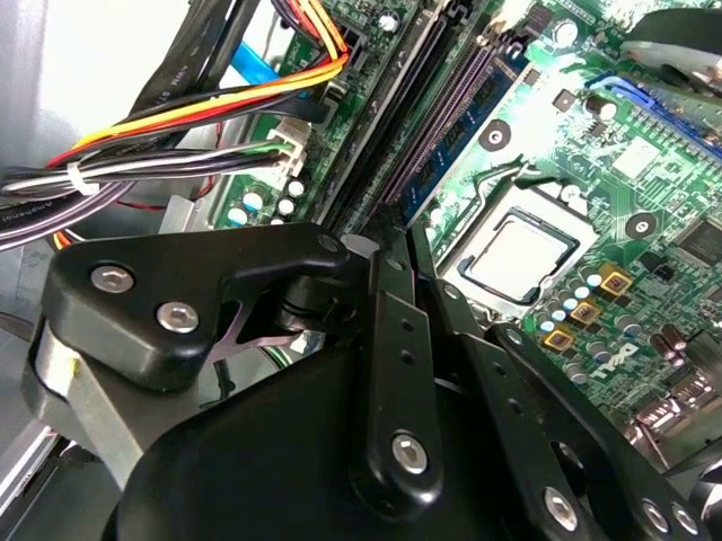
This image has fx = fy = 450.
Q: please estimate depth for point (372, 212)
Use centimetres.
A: 17.7 centimetres
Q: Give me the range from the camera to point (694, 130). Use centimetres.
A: 15.0 centimetres
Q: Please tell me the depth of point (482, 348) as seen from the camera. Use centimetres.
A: 10.3 centimetres
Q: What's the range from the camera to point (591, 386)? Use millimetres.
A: 232 millimetres
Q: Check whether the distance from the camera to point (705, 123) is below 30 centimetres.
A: Yes
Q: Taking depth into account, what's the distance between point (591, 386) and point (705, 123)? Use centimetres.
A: 14.9 centimetres
